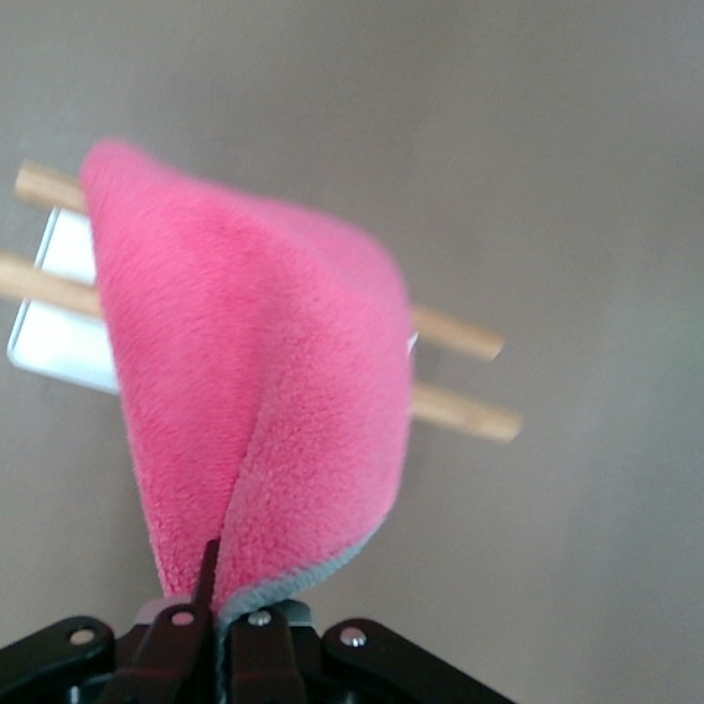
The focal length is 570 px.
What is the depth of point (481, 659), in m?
0.401
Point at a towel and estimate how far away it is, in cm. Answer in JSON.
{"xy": [260, 323], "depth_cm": 16.2}
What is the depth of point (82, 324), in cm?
33.1
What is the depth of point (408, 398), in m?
0.152
